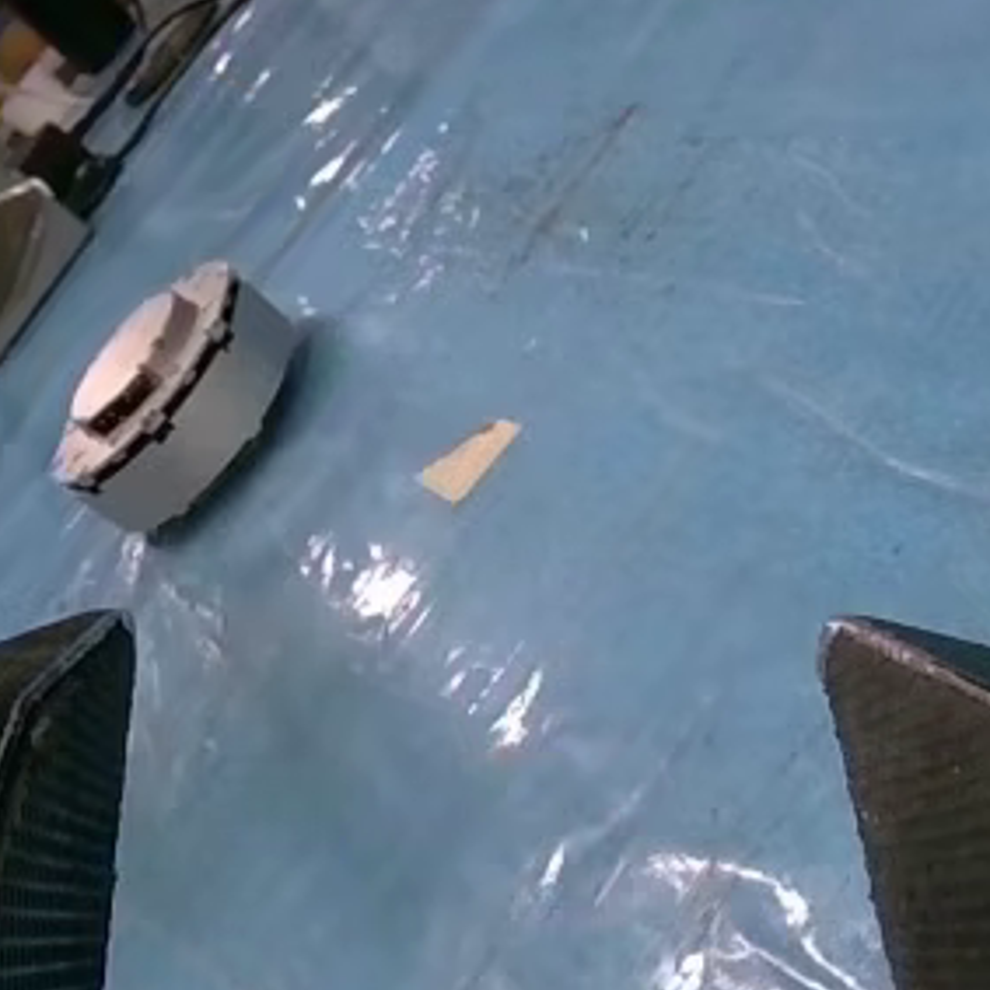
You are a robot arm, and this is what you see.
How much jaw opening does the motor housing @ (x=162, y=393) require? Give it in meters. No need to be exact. About 0.09 m.
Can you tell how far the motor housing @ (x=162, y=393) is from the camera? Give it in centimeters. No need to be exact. About 43 cm.
